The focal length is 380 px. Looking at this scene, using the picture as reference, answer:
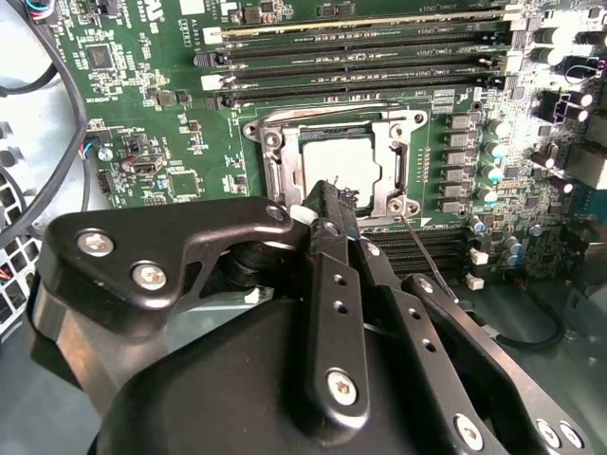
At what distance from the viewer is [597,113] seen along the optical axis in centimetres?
20.3

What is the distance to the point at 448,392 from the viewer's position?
2.84 inches

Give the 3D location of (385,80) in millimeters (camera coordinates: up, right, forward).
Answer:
(77, 44, 198)

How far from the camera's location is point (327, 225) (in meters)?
0.129

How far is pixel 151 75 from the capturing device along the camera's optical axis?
199mm

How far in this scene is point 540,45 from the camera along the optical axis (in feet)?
0.630

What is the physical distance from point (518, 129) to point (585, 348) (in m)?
0.128

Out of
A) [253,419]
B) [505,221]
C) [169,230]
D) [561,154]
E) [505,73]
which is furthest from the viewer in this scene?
[505,221]

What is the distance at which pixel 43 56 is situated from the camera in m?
0.202

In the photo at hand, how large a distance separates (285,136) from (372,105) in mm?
51

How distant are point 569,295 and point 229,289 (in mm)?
217

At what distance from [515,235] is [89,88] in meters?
0.272

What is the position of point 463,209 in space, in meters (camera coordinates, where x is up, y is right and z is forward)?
(0.010, 0.101, 0.235)

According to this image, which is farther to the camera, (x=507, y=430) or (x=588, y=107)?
(x=588, y=107)

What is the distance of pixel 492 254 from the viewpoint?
0.825 ft

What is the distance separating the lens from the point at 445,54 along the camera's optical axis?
0.626 ft

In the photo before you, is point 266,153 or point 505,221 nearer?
point 266,153

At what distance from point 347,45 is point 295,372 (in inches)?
6.67

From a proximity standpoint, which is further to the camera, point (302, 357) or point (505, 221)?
point (505, 221)

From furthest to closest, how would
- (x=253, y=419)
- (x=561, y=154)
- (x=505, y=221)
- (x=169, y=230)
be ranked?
(x=505, y=221), (x=561, y=154), (x=169, y=230), (x=253, y=419)

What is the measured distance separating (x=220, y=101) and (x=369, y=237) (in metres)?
0.124

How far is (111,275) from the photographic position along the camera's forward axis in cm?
6.9

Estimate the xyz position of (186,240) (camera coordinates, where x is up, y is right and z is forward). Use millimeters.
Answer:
(-3, -27, 86)
